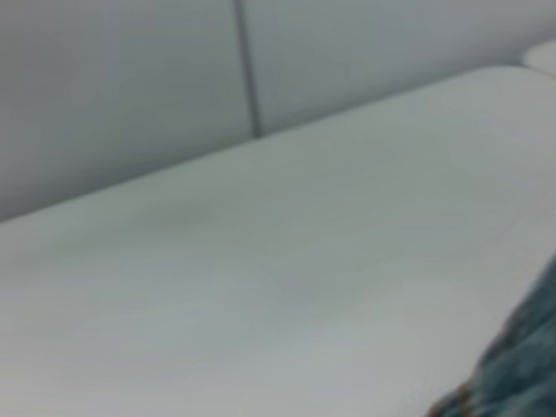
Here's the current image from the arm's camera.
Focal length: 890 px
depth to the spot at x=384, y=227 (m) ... 0.480
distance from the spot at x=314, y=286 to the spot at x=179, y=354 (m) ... 0.077
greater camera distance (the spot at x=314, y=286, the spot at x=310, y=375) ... spot at x=314, y=286
